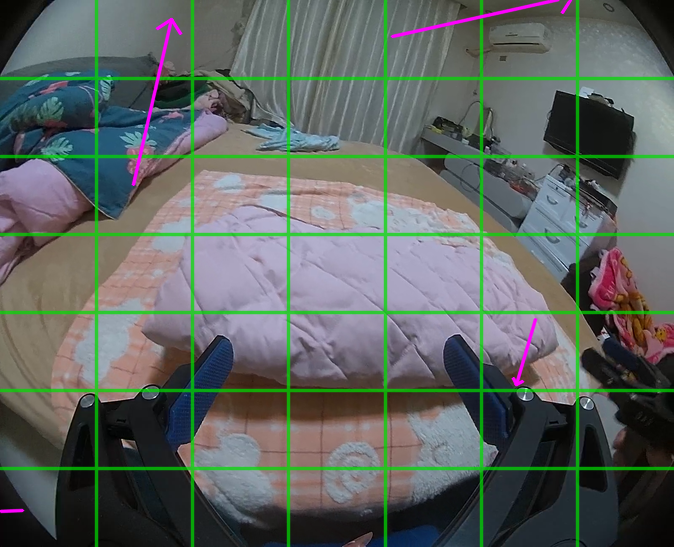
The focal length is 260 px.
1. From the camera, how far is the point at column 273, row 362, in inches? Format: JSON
{"estimate_in": 8.3}
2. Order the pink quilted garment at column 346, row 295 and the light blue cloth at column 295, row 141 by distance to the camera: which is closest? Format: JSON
{"estimate": "pink quilted garment"}
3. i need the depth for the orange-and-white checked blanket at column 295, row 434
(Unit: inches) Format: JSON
{"estimate_in": 9.2}
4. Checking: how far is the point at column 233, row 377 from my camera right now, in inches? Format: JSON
{"estimate_in": 10.3}
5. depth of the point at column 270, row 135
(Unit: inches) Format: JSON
{"estimate_in": 51.8}
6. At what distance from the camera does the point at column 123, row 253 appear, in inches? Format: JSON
{"estimate_in": 15.2}
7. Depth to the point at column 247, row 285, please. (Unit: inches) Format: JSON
{"estimate_in": 9.6}
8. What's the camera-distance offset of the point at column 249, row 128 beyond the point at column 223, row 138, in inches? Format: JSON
{"estimate_in": 11.2}
